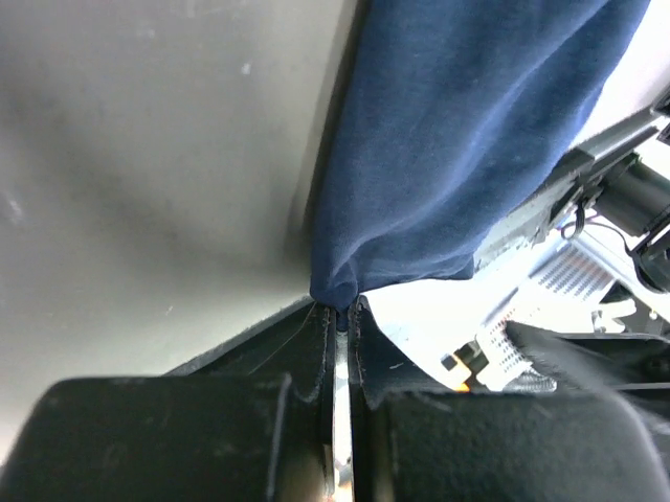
Q: What's the range from the camera to pixel (x=396, y=414)? Round it.
A: 3cm
Q: Pixel (x=601, y=368): less than 6cm from camera? Reply YES or NO.
A: NO
Q: Is pixel (x=590, y=472) located more distant from the camera compared to pixel (x=534, y=122)? Reply YES or NO.
A: NO
